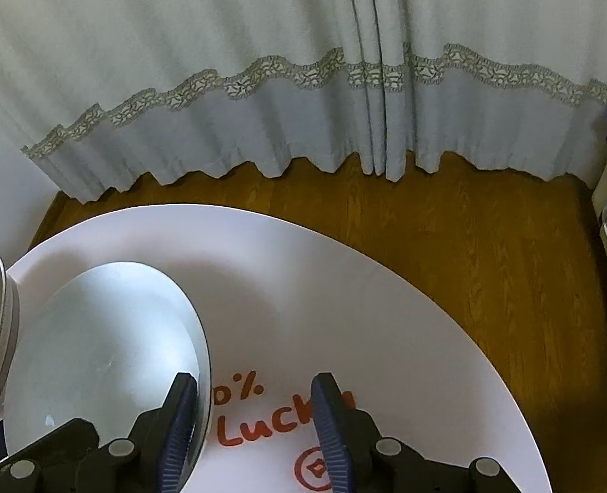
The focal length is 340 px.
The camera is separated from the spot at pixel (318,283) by 17.4 cm.
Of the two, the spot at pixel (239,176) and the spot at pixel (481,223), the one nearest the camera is the spot at pixel (481,223).
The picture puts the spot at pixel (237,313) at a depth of 17.3 cm.
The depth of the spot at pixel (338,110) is 94.1 cm.
